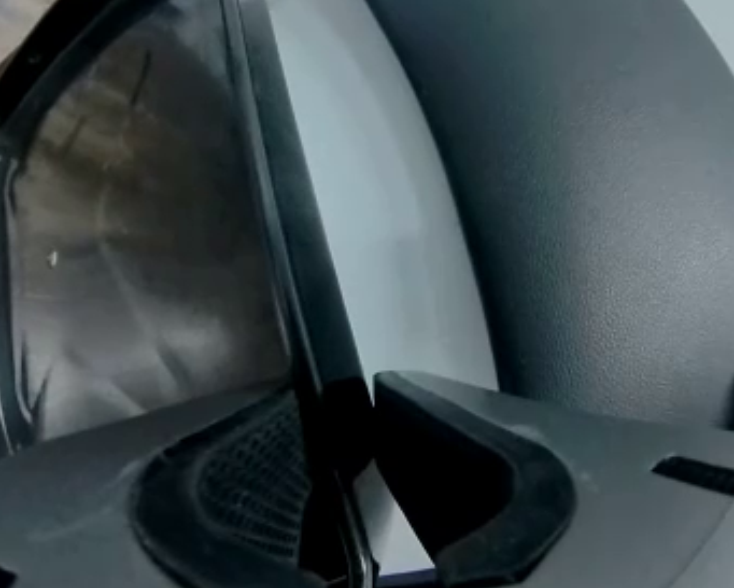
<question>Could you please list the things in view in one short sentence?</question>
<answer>There are two grey gripper fingers with black pads, a dark glossy panel with a black frame, a pale surface and a large dark curved shape.</answer>
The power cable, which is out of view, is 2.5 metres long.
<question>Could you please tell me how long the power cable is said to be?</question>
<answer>2.5 metres long.</answer>
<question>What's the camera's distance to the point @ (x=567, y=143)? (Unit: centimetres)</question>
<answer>14.5</answer>
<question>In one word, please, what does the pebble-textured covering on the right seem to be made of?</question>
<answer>Leather</answer>
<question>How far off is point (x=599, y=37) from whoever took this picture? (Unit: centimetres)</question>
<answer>13.2</answer>
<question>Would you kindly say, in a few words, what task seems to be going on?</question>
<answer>Possibly grasping a thin edge.</answer>
